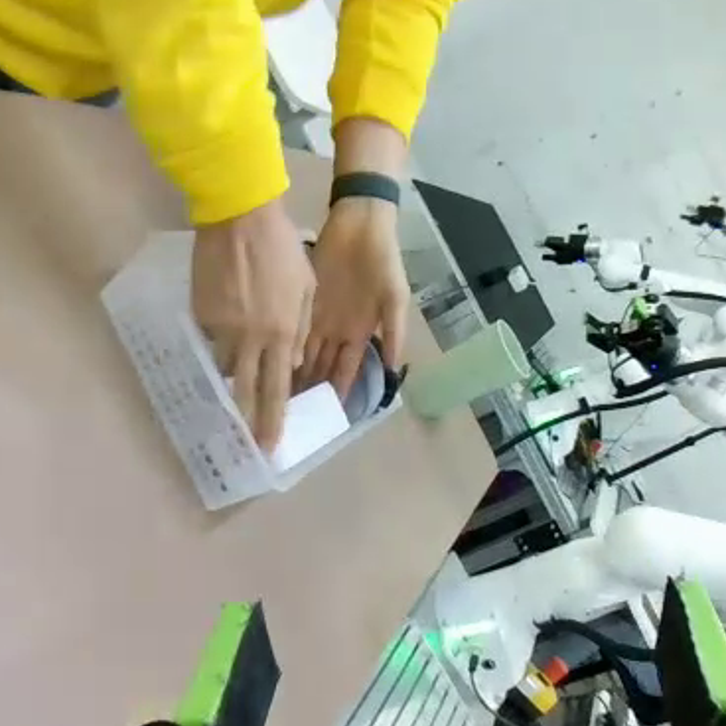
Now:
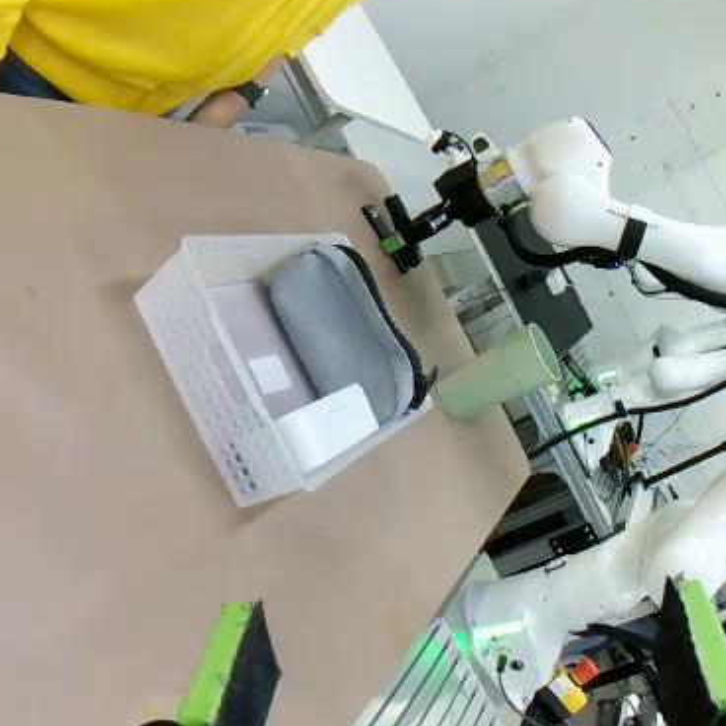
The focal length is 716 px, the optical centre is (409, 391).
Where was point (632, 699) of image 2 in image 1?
[603, 696]
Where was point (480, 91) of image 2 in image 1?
[441, 90]
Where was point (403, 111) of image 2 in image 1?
hidden
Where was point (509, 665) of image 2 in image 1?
[481, 665]
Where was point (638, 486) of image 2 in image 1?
[602, 482]
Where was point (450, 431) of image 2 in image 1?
[419, 429]
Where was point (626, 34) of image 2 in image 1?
[588, 33]
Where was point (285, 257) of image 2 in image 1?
hidden
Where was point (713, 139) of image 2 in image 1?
[674, 137]
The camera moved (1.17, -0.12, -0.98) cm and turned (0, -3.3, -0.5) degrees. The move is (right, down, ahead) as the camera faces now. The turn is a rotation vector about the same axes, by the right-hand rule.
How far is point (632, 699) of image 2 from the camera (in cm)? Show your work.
In image 1: (603, 696)
Lens distortion: too large to triangulate
Depth: about 123.8 cm
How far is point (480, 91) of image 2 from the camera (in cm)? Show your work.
In image 1: (441, 90)
Lens distortion: too large to triangulate
Depth: about 289.0 cm
